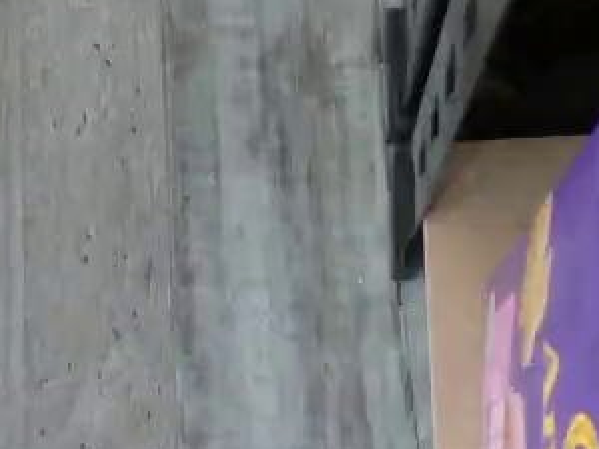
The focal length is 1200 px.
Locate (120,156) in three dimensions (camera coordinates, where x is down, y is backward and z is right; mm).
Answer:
(-26, -472, -69)

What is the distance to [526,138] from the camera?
0.397m

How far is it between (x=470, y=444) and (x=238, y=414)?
0.108m

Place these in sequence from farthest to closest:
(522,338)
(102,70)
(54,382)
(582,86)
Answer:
(102,70) > (54,382) > (582,86) > (522,338)

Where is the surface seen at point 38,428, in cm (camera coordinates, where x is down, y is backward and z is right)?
(7.6, -44.6, -9.7)

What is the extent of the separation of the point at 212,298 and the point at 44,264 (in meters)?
0.065

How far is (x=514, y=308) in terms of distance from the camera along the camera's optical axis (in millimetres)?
300

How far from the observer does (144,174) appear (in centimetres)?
47.1

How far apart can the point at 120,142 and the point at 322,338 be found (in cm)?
11.0

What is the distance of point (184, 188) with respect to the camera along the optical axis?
1.541ft

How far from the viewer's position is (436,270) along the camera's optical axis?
1.278 ft

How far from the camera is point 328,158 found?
474mm

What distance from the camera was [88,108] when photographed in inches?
18.76

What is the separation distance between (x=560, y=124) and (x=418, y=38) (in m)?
0.054

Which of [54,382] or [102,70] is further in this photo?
[102,70]

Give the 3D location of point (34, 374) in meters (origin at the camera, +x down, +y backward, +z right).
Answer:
(0.056, -0.451, -0.099)

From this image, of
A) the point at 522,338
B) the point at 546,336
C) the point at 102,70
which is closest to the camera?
the point at 546,336

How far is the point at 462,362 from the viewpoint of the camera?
0.380m

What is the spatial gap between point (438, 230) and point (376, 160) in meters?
0.088

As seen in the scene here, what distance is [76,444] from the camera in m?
0.445

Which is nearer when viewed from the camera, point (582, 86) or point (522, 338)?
point (522, 338)

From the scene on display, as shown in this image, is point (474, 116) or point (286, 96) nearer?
point (474, 116)

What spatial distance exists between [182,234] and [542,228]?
0.727 feet
